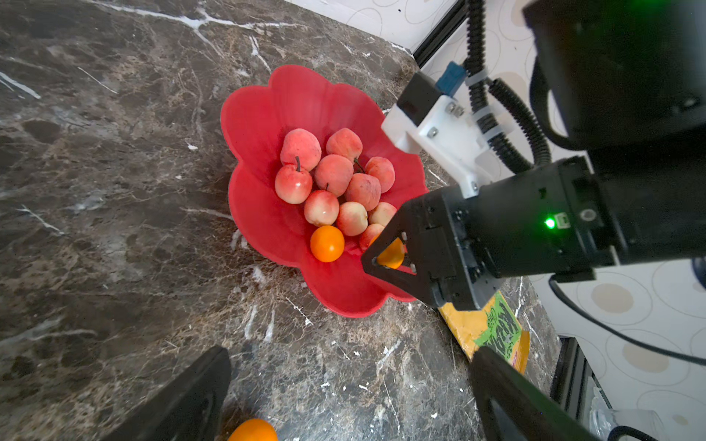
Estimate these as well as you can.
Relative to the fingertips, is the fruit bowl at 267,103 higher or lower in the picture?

higher

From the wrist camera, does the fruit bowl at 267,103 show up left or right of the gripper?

left

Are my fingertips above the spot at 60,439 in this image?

yes

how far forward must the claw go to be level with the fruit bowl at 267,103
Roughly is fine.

roughly 8 in

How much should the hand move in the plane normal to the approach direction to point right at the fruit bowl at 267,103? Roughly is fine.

3 in to the left and 3 in up

